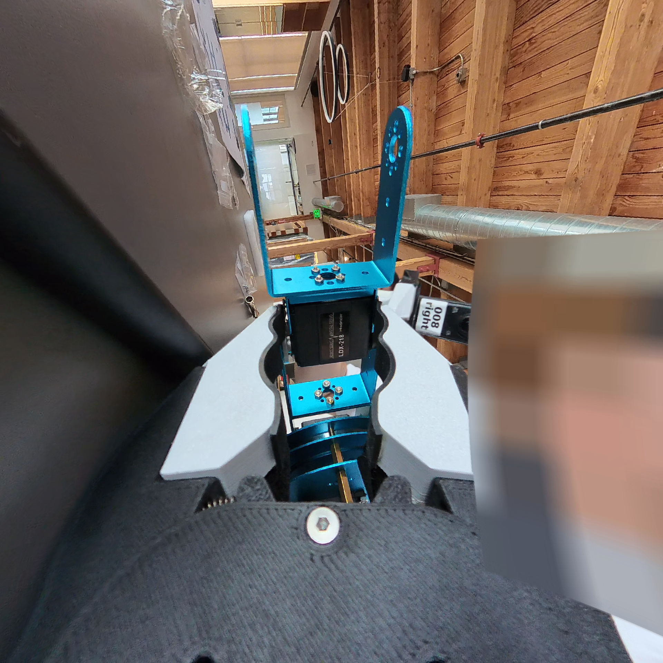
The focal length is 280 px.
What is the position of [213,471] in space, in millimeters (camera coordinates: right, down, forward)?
(-27, 32, 63)

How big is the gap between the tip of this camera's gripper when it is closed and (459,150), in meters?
4.116

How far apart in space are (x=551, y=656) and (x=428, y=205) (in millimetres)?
3640

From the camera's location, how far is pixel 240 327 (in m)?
0.269

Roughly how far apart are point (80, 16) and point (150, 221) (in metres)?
0.065

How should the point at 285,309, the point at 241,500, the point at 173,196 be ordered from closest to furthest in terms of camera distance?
the point at 241,500 < the point at 285,309 < the point at 173,196

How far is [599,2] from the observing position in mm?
1804

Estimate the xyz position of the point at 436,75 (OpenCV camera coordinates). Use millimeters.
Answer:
(1301, -3157, 3429)

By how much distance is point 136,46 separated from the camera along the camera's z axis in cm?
14.2

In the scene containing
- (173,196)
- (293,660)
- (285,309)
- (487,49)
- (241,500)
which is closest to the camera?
(293,660)

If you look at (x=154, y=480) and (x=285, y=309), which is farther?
(x=285, y=309)

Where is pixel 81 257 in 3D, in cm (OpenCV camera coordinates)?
(-4.9, -1.5, 5.5)

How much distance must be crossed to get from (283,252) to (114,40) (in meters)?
5.018

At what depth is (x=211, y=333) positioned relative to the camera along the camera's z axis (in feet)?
0.570

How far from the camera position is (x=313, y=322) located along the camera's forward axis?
13.4cm

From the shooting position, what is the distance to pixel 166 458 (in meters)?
0.066

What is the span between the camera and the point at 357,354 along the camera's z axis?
6.00 inches

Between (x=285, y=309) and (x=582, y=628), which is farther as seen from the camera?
(x=285, y=309)

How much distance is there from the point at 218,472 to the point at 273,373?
47 millimetres

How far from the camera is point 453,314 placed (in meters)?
0.305

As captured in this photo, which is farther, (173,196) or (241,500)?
(173,196)

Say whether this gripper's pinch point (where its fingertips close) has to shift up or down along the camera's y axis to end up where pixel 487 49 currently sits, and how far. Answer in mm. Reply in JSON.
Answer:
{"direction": "up", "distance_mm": 2435}

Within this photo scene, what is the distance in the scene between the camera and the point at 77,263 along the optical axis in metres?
0.055

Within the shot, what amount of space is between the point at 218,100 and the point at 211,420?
322mm

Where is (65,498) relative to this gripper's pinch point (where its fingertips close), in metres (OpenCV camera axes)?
(-0.052, 0.047, -0.098)

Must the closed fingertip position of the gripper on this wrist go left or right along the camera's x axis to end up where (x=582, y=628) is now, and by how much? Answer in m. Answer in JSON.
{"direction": "right", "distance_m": 0.038}

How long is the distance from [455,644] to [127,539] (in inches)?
2.23
